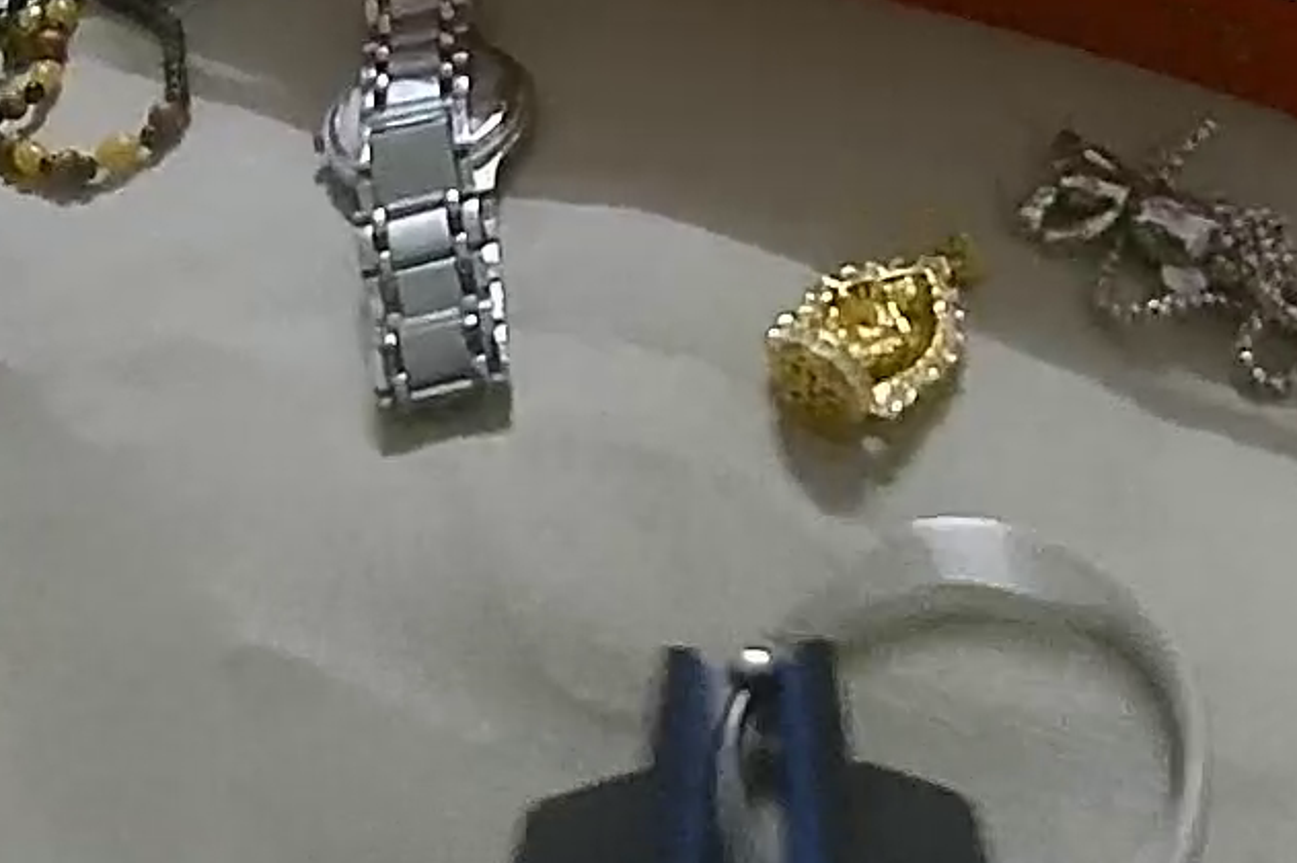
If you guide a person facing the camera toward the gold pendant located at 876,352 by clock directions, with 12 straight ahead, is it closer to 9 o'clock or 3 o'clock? 9 o'clock.
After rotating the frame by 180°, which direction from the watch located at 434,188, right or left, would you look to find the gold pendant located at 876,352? Left.
